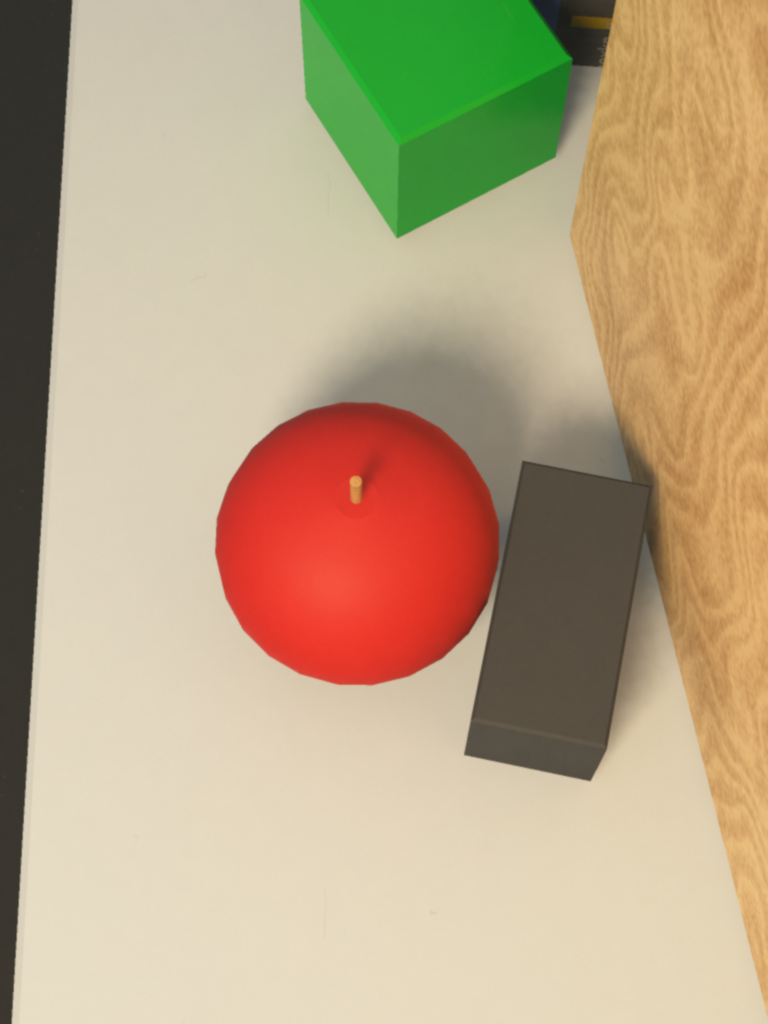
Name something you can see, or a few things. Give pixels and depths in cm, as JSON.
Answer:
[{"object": "box", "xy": [559, 622], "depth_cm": 43.0}]

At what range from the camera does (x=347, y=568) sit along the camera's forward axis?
16.15 inches

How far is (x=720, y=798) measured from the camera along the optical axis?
1.450 feet

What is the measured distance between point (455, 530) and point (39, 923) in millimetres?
133

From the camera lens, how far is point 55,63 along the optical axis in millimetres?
1564

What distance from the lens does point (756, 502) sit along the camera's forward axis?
1.196 ft

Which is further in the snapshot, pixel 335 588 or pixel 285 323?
pixel 285 323

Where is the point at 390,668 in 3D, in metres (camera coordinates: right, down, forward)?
(0.001, 0.035, 0.425)

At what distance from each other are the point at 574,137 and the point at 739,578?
170 mm

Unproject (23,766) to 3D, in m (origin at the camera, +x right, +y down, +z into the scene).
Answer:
(-0.257, 0.181, 1.364)

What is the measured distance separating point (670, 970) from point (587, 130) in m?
0.221

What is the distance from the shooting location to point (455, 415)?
19.09 inches

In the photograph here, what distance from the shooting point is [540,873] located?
44.5cm

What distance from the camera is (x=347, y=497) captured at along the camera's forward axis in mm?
413

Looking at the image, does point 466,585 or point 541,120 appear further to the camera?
point 541,120

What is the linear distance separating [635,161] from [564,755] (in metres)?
0.133

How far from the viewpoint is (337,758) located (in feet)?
1.491

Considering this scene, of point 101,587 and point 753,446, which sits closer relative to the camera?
point 753,446
